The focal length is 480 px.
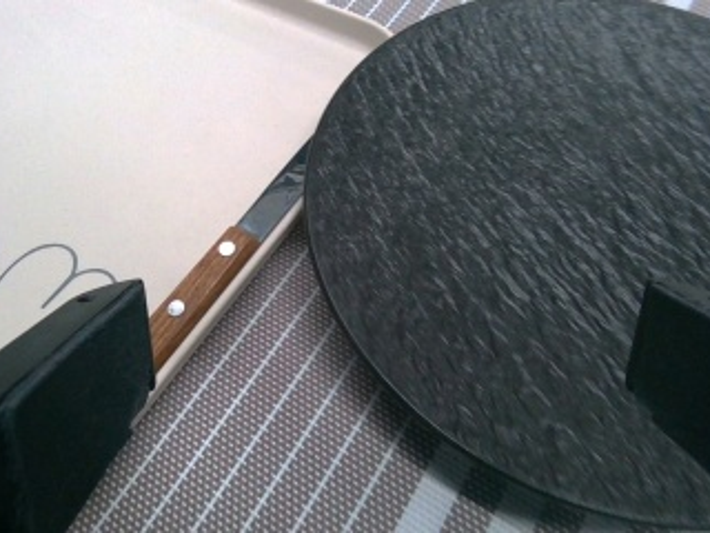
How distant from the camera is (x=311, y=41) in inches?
9.35

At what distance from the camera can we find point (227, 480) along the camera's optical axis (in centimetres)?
15.0

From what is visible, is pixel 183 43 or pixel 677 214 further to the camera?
pixel 183 43

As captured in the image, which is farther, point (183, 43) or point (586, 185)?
point (183, 43)

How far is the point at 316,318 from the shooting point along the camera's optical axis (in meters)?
0.174

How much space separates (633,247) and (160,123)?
0.652 ft

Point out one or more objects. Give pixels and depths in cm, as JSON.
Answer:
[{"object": "black plate", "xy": [560, 223], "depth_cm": 17.1}, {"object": "wooden handle", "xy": [207, 292], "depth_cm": 16.7}]

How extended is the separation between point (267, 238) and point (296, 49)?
0.111m

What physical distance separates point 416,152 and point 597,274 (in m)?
0.077

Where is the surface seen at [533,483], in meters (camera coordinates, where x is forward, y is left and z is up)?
(0.127, -0.047, -0.057)

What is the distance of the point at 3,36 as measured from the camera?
24.6cm

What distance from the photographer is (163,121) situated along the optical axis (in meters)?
0.217

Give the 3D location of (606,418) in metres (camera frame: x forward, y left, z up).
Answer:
(0.138, -0.071, -0.043)

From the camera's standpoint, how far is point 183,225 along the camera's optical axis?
19.1 centimetres

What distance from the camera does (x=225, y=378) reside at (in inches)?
6.48

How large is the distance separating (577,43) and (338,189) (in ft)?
0.417

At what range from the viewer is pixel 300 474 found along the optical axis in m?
0.151

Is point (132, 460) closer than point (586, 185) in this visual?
Yes
